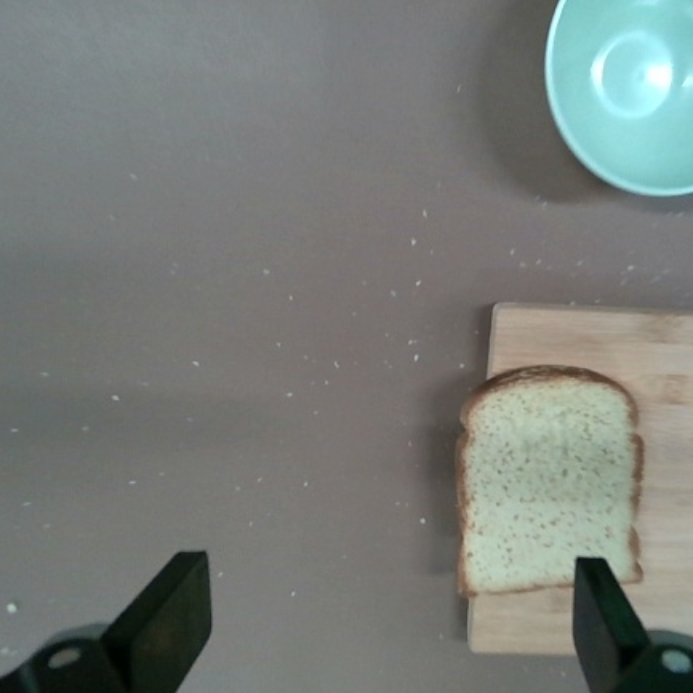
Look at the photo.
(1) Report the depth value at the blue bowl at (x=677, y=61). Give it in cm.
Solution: 31.3 centimeters.
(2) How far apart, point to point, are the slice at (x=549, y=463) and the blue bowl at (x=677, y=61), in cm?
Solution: 22.5 centimeters.
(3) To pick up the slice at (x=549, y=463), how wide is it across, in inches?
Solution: 4.2 inches.
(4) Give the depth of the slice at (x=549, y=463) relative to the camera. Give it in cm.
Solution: 35.7 centimeters.
